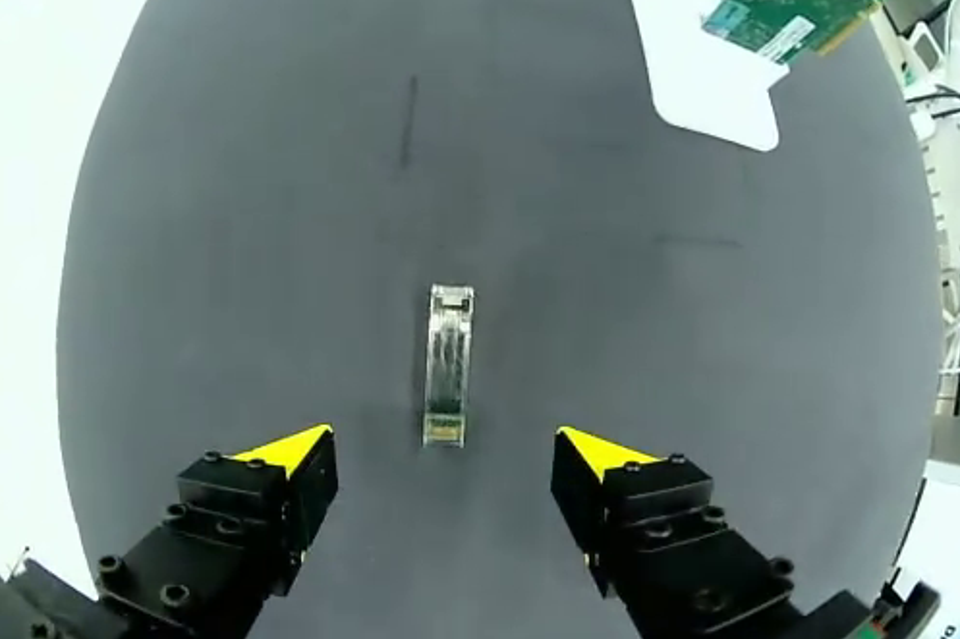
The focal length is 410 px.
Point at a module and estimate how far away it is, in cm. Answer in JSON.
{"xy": [449, 365], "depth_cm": 14.3}
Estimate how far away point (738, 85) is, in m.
0.159
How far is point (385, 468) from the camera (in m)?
0.138
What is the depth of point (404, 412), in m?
0.141
